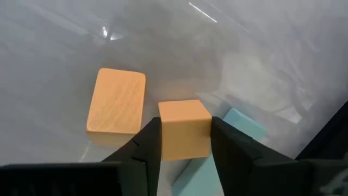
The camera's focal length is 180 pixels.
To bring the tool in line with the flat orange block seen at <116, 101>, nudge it left.
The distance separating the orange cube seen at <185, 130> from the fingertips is 11 mm.
